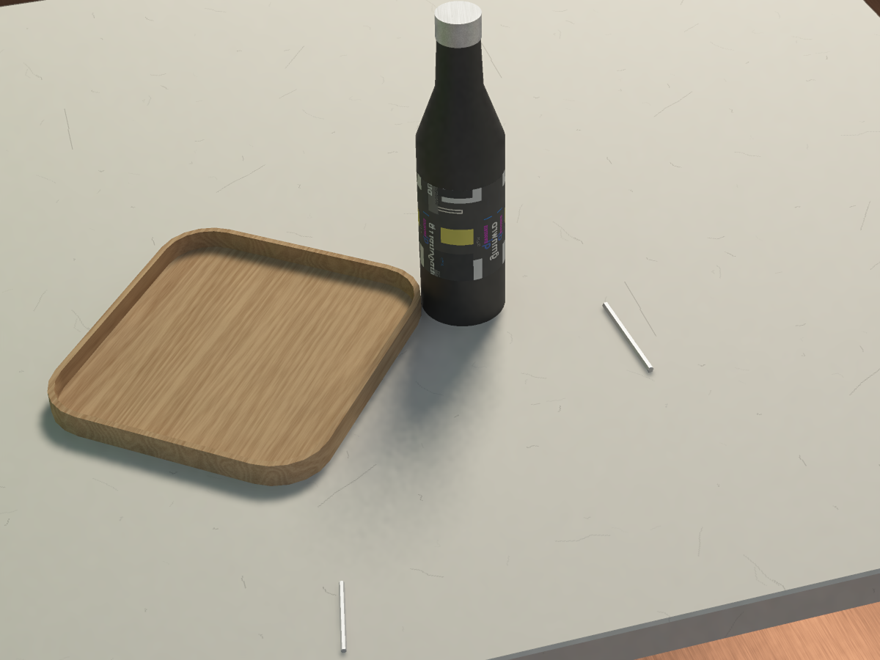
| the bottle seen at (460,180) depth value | 1.2 metres |
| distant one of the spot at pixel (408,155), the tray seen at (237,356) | The spot at pixel (408,155) |
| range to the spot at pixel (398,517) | 1.1 metres |
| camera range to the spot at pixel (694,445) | 1.2 metres |
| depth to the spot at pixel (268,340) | 1.2 metres |
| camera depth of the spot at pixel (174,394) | 1.2 metres |
